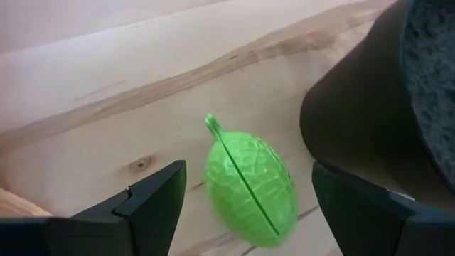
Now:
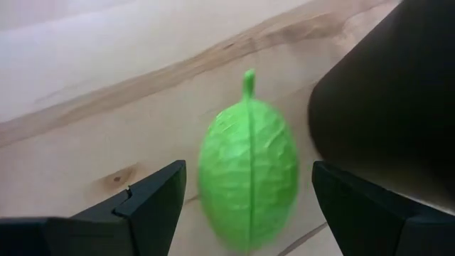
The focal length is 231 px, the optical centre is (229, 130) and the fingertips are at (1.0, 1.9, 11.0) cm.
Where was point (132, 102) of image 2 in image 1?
[151, 103]
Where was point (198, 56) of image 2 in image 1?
[210, 64]
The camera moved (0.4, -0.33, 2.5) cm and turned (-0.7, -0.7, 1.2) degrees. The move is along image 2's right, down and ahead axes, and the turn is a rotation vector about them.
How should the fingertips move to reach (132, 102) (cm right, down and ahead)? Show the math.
Match in image 1: (151, 103)
Lens distortion: small
With the camera's turn undone = (151, 103) rotated by (0.7, 0.7, -1.2) degrees = (153, 102)
Parallax in x = 153 - 132 = 21 px
Pixels from centre = 153 - 229 = -76 px
Depth = (focal length * move right - pixels from centre * move ahead) / parallax = (231 * 0.4 - (-76) * 2.5) / 21 = (92.4 - (-190)) / 21 = 282.4 / 21 = 13.4 cm
Right of the camera = (x - centre x) * depth / focal length = (132 - 229) * 13.4 / 231 = -5.6 cm
Down from the camera = (y - centre y) * depth / focal length = (102 - 130) * 13.4 / 231 = -1.6 cm
Offset = (right, down, depth) - fingertips = (-5.6, -1.6, 13.4) - (1.0, 1.9, 11.0) = (-6.6, -3.5, 2.4) cm
Would closing now pinch that exact spot? no
